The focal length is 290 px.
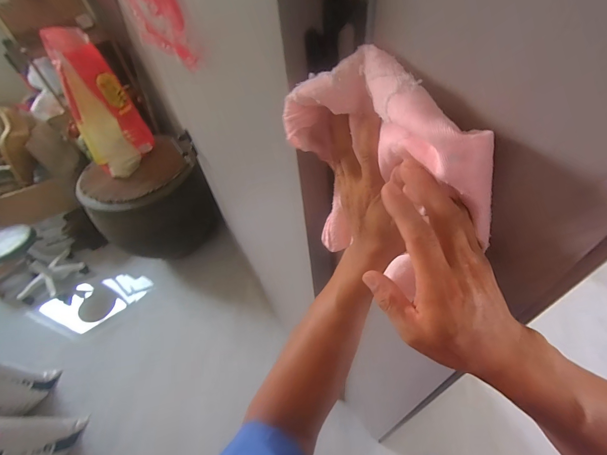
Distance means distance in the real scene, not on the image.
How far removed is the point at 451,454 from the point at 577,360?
1383mm

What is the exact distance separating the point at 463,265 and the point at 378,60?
0.573ft

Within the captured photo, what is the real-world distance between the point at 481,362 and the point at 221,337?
1875 mm

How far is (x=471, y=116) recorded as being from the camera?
212 millimetres

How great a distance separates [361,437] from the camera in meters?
1.28

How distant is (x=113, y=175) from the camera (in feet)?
4.97

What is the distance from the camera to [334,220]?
40.6cm

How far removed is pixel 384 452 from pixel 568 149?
4.854 ft

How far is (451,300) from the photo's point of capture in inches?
8.24

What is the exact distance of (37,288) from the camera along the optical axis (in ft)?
6.17

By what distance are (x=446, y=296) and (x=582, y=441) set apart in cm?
16.0

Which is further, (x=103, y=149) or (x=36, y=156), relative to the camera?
(x=36, y=156)

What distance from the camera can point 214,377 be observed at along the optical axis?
1.74 metres

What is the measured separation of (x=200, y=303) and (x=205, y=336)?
20.9cm

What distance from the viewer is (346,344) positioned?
33.1 centimetres

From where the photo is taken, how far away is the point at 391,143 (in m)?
0.24

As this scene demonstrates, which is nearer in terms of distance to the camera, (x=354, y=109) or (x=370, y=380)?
(x=354, y=109)

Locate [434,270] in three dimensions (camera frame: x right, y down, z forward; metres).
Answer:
(0.096, 0.032, 0.210)

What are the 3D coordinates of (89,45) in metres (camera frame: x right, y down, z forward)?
(-0.911, -0.775, 1.224)

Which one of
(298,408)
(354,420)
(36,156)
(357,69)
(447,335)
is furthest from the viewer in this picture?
(36,156)

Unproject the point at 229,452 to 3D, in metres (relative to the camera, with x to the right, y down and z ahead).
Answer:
(-0.077, 0.236, 0.301)

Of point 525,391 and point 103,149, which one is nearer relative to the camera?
point 525,391

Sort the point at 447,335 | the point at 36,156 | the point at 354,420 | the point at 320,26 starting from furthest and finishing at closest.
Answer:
the point at 36,156 > the point at 354,420 > the point at 320,26 > the point at 447,335
